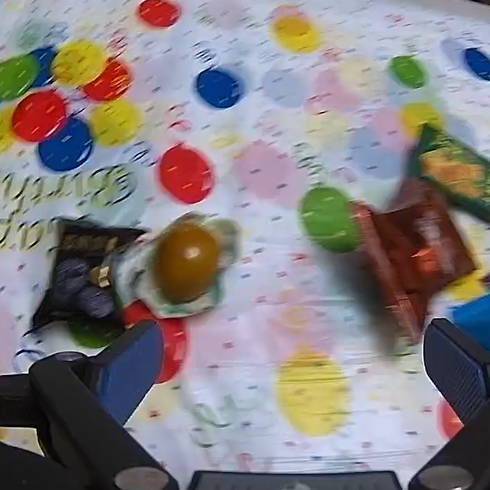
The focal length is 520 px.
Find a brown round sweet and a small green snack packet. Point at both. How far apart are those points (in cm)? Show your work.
Brown round sweet: pixel (186, 256), depth ≈ 27.9 cm
Small green snack packet: pixel (474, 184), depth ≈ 37.3 cm
Gap in the image plane ≈ 19.9 cm
Depth gap = 37.3 - 27.9 = 9.4 cm
Total distance = sqrt(gap in the image plane^2 + depth gap^2) = sqrt(19.9^2 + 9.4^2) = 22.0 cm
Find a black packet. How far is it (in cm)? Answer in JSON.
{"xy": [82, 291], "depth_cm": 25.6}
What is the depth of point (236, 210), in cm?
33.6
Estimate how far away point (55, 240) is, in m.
0.294
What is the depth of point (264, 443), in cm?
25.6
